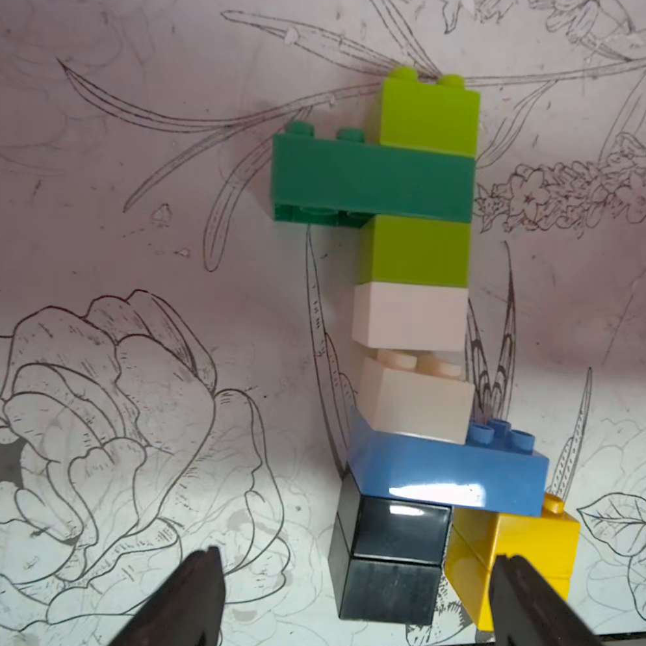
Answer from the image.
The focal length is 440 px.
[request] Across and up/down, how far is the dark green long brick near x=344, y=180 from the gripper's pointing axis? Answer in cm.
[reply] 0.5 cm left and 6.7 cm up
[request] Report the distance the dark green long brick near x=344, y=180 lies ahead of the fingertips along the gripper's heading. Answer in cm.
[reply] ~7.5 cm
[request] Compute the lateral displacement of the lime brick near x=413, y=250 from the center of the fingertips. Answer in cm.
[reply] 1.6 cm right
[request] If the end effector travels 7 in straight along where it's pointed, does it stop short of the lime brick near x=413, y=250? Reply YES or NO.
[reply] NO
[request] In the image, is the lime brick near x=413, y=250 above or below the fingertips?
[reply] above
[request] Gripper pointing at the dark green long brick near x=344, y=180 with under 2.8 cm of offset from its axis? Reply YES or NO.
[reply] NO
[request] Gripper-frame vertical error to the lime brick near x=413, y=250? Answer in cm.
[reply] 4.7 cm up
